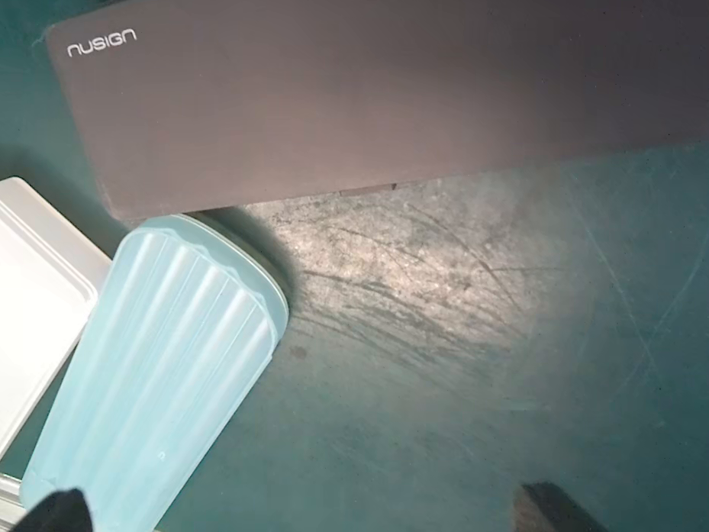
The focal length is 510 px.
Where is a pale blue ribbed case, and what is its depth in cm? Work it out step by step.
Position in the image: (187, 324)
Edge pixels: (78, 345), (214, 439)
Size in pixels = √((214 − 78)² + (439 − 345)²) = 165 px
Real size ≈ 7.2 cm
Depth = focal length × real size ÷ size in pixels = 510 × 7.2 ÷ 165 = 22.3 cm
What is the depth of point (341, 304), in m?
0.208
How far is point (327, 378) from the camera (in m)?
0.223
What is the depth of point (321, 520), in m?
0.255
